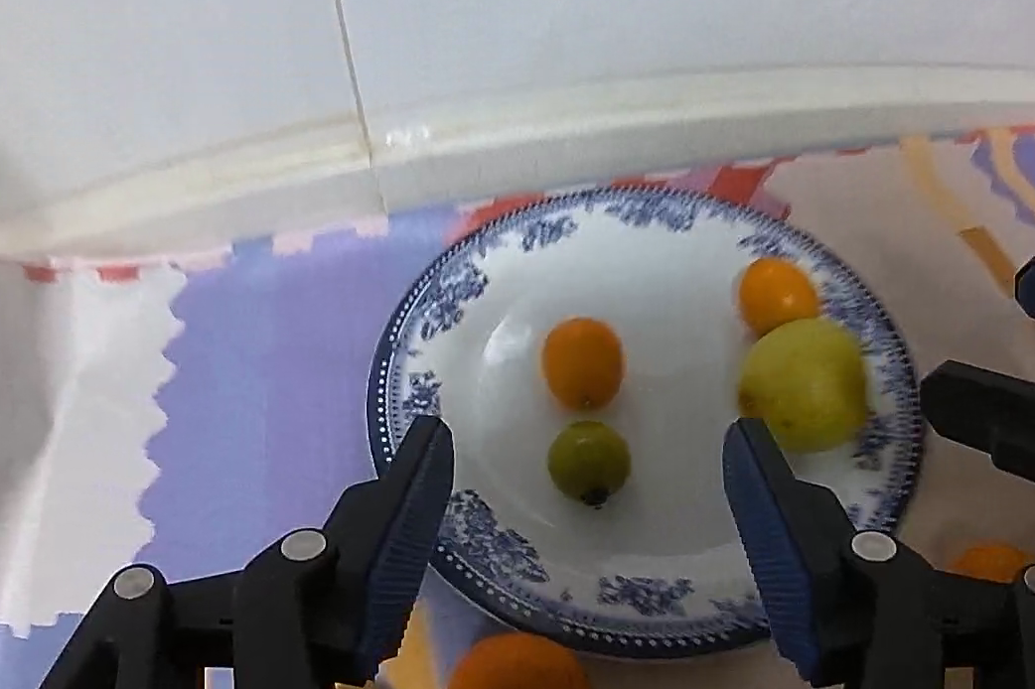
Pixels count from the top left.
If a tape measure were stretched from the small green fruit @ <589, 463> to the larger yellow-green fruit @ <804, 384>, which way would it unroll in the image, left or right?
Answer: Right
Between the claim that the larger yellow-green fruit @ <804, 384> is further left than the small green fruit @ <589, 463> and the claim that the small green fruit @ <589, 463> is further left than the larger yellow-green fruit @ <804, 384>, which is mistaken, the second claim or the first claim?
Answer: The first claim
